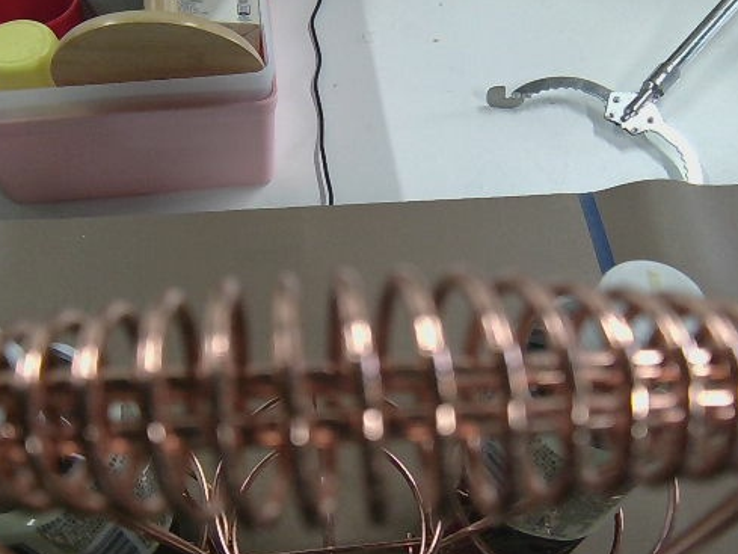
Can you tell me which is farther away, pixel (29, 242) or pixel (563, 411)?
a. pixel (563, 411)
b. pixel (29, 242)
b
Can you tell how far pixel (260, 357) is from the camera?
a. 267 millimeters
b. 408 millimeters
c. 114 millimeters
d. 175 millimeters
b
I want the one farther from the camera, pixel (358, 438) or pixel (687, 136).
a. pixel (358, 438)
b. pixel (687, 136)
b
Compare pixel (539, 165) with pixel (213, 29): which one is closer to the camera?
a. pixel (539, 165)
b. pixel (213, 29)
b
